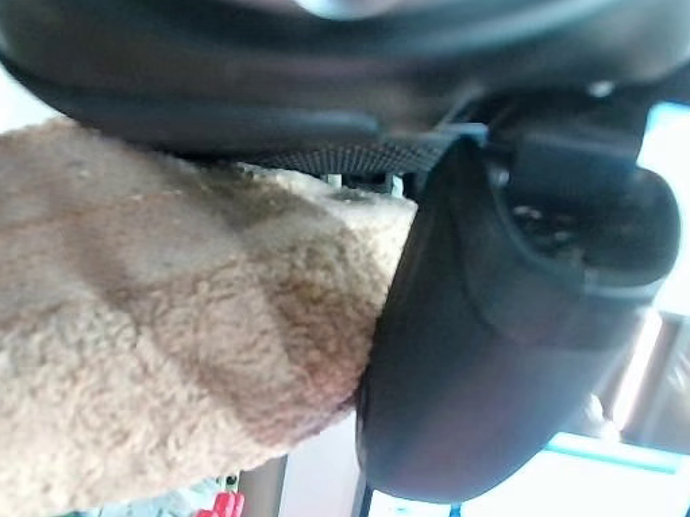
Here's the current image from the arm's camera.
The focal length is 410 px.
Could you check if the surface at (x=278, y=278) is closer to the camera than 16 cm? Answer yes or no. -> yes
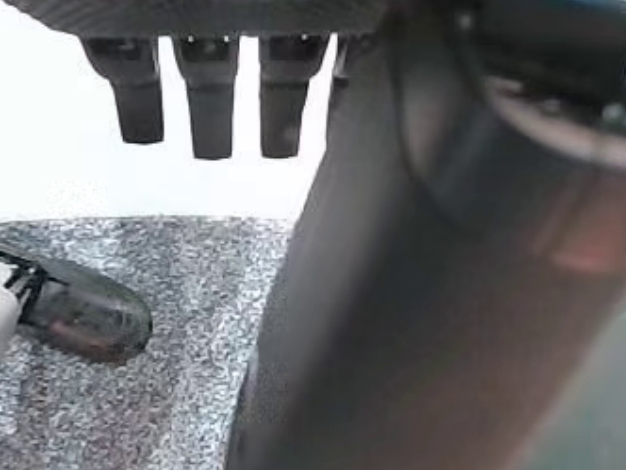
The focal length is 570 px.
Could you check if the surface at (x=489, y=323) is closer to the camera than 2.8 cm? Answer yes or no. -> no
